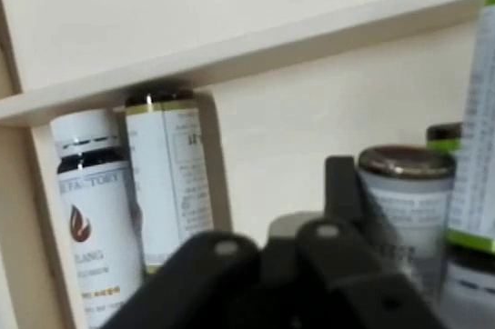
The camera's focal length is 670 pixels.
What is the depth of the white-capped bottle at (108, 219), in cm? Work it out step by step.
True span: about 2.1 cm
Endpoints: (68, 227), (133, 215)
Span in the image = sqrt((133 - 68)^2 + (227 - 215)^2) = 66 px
Depth = focal length * true span / span in the image = 670 * 2.1 / 66 = 21.3 cm
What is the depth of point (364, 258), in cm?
11.6
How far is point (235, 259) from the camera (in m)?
0.114
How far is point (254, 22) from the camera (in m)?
0.234
